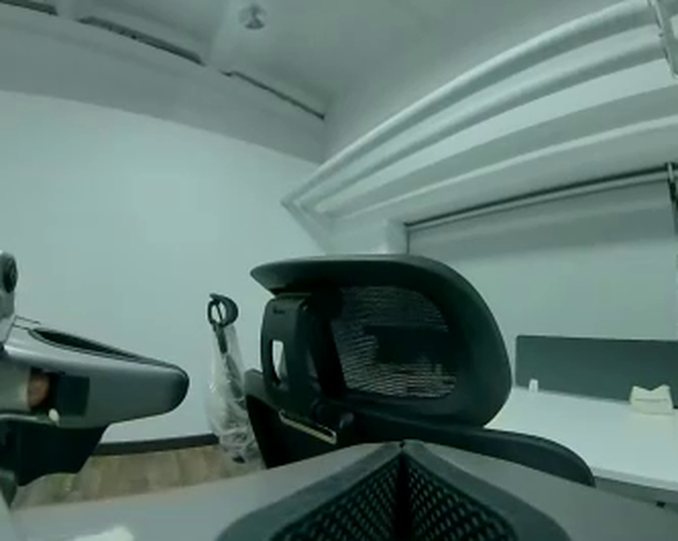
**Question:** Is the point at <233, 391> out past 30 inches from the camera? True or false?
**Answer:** True.

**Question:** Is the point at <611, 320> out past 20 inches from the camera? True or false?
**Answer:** True.

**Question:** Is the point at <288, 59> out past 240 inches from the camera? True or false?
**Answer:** False.

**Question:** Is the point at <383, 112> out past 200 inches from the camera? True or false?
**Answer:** False.

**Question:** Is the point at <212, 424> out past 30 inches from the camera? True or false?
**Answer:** True.

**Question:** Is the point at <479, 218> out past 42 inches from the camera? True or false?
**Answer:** True.

